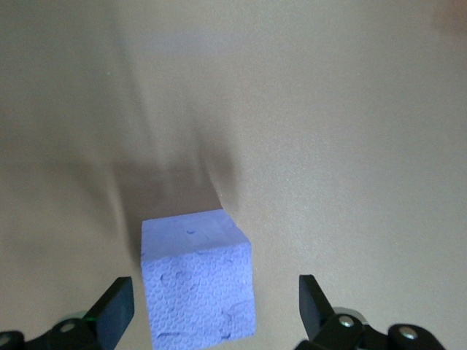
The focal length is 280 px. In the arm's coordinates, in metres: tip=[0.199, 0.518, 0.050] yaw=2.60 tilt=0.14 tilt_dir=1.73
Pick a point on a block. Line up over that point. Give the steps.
Block: pixel (197, 269)
Going straight down, the gripper lands at: (216, 278)
Gap right in the image ≈ -0.011 m
Gap up in the image ≈ 0.012 m
Image right, in the arm's axes = (cos(yaw), sin(yaw)) = (cos(2.60), sin(2.60)) = (-0.857, 0.516)
Image up, in the arm's axes = (-sin(yaw), cos(yaw)) = (-0.516, -0.857)
Move = gap right × image right + gap up × image up = -0.011 × (-0.857, 0.516) + 0.012 × (-0.516, -0.857) = (0.003, -0.016) m
Goal = tip + move = (0.199, 0.518) + (0.003, -0.016) = (0.202, 0.502) m
Distance to move = √(0.003² + (-0.016)²) = 0.016 m
Lined up before the move (within 0.02 m)? 0.016 < 0.02, so yes
